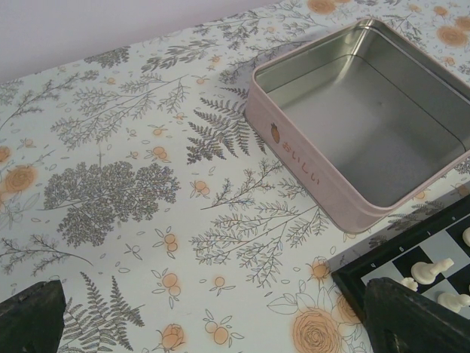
How far to the side of the end effector does the board located at (430, 241) lie?
A: right: 7.6 in
B: left: 7.6 in
A: right: 7.6 in
Does the TCP fall short of the board located at (430, 241) after 10 in along its heading?
A: No
B: Yes
A: No
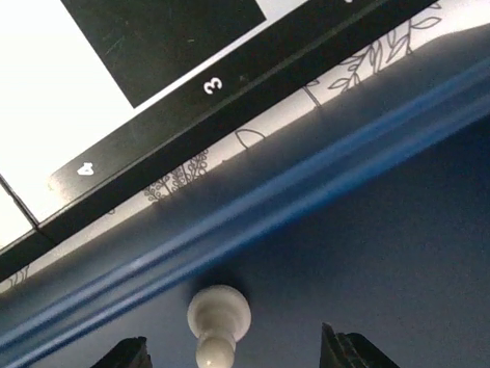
How far to the side of the end effector does the chessboard located at (19, 77) lie?
A: right: 1.8 in
B: left: 1.8 in
B: left: 1.8 in
